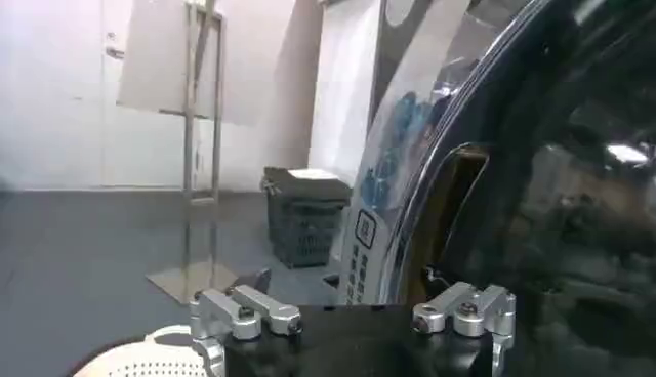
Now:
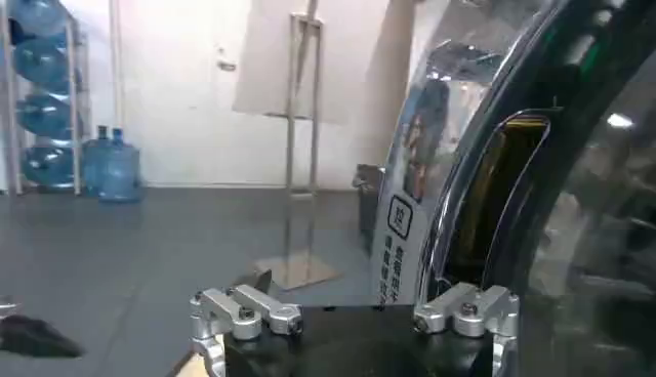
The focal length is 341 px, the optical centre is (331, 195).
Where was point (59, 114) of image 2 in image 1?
out of view
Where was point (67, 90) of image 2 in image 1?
out of view
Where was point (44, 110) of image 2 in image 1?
out of view
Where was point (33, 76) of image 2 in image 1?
out of view
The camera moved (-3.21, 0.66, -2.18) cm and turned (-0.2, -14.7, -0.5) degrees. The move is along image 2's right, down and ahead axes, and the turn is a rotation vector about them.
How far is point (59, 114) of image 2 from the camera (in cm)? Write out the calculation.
In image 1: out of view, so can't triangulate
Estimated depth ≈ 280.7 cm
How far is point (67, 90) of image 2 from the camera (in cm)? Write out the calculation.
In image 1: out of view, so can't triangulate
Estimated depth ≈ 284.9 cm
